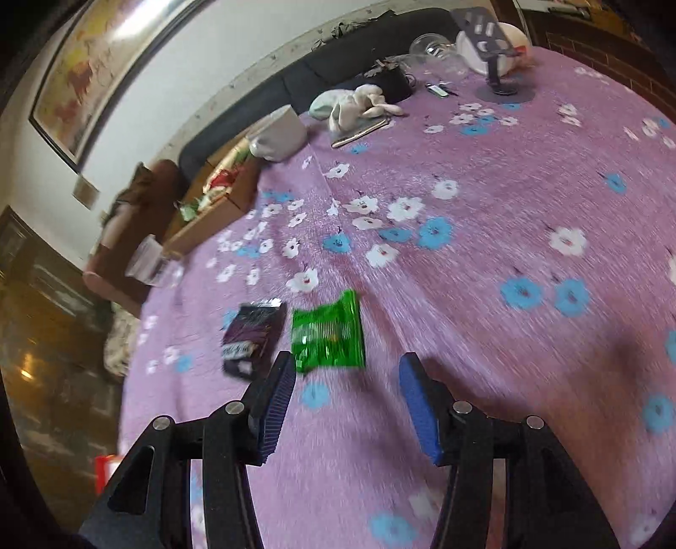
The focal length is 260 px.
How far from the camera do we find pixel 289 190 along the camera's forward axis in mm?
281

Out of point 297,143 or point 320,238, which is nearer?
point 320,238

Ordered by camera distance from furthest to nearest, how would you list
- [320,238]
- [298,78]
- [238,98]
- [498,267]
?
[238,98] > [298,78] > [320,238] > [498,267]

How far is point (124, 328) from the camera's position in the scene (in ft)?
5.15

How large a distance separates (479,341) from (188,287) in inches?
13.02

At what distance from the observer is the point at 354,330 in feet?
0.49

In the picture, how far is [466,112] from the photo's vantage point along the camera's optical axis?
21.5 centimetres

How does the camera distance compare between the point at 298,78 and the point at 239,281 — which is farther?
the point at 298,78

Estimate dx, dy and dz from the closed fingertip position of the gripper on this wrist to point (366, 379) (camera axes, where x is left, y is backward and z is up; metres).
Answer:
(-0.011, -0.009, -0.012)

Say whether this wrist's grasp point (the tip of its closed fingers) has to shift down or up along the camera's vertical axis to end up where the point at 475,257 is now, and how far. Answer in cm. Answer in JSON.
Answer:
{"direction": "up", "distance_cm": 5.7}

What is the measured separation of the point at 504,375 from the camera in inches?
4.07

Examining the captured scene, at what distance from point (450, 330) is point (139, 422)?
370mm

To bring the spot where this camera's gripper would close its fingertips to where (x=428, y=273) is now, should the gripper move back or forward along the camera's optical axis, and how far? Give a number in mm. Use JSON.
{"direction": "forward", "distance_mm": 20}

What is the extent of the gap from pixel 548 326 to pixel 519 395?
0.125 feet

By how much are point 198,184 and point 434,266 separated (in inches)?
21.69

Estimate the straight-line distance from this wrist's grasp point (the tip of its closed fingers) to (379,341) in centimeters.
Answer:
2.5

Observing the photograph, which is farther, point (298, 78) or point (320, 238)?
point (298, 78)

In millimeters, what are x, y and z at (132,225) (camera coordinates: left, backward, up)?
(1108, -986, 342)

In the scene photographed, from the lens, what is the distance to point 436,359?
12.4 cm

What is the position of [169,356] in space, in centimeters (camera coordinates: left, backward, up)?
(20.2, -24.5, -7.5)

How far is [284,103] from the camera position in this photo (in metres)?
1.00

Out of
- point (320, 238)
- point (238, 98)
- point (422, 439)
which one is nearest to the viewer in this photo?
point (422, 439)

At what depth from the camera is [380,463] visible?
4.37 inches

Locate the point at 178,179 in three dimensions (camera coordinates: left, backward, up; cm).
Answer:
(105.7, -129.0, 71.0)

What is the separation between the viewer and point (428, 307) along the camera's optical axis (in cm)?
13.9

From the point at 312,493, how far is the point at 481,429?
10.8 centimetres

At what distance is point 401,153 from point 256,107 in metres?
1.23
